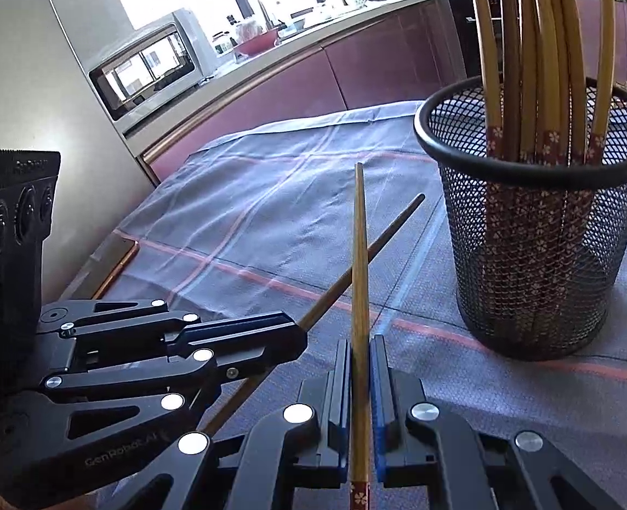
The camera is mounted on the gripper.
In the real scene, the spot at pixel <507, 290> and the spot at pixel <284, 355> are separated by 0.095 meters, point to point.
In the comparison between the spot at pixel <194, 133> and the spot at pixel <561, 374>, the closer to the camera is the spot at pixel <561, 374>.
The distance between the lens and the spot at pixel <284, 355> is 0.143 meters.
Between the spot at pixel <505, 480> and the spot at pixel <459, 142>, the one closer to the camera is the spot at pixel <505, 480>.
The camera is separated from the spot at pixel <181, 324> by 0.146 meters.
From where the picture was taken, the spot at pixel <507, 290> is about 0.104 meters away.
